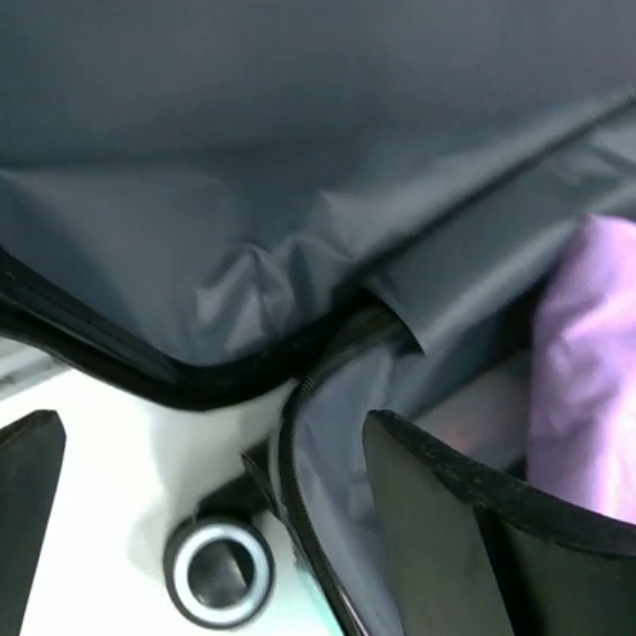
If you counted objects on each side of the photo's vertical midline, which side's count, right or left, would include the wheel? left
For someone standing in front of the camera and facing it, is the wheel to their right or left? right
